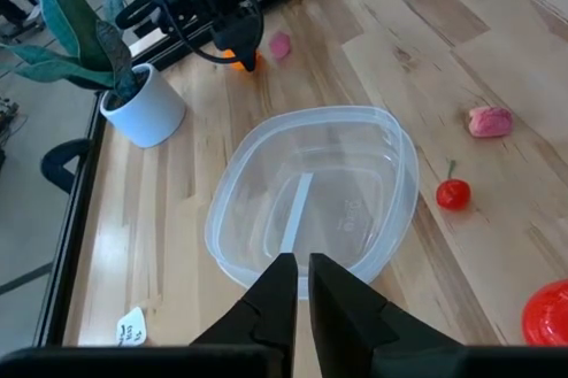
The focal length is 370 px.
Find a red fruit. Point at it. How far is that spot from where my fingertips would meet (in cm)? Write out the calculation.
Where the fingertips would meet: at (308, 273), depth ~ 11.0 cm
Red fruit: at (453, 189), depth ~ 27.2 cm
Forward = object depth - fingertip depth = 27.2 - 11.0 = 16.2 cm
Right of the fingertips ~ 12.1 cm
Down from the fingertips ~ -3.3 cm
Distance = sqrt(forward**2 + right**2 + down**2) = sqrt(16.2**2 + 12.1**2 + (-3.3)**2) = 20.5 cm
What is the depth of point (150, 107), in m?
0.490
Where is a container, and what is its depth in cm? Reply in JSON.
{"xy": [315, 193], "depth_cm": 34.7}
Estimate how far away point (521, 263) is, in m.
0.238
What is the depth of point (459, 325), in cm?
23.6
